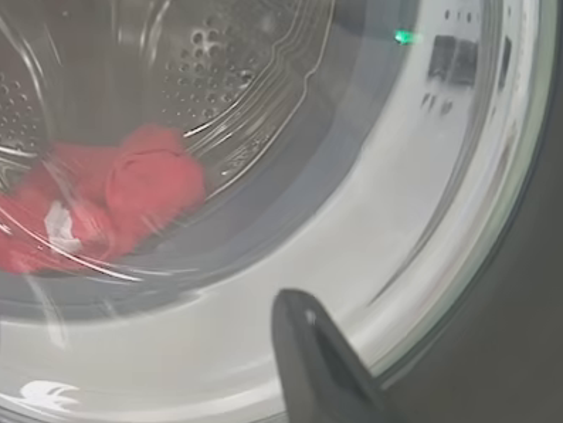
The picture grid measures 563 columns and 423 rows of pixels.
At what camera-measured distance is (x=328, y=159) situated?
0.372 metres

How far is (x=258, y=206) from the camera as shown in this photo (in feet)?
1.258

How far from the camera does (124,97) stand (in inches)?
14.86

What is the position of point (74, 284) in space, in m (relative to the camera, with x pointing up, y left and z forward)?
(-0.040, 0.112, 0.364)

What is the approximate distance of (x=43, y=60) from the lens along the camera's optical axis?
0.358m

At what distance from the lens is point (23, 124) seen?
14.53 inches

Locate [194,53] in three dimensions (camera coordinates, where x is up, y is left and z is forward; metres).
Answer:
(0.084, 0.046, 0.371)

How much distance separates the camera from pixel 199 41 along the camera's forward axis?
36.8 centimetres

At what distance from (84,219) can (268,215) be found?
106mm

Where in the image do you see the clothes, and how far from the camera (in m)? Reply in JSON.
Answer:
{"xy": [75, 203], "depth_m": 0.387}

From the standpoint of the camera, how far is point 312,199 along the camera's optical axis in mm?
377

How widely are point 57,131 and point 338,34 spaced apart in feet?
0.517

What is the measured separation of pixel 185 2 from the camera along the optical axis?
0.357 metres
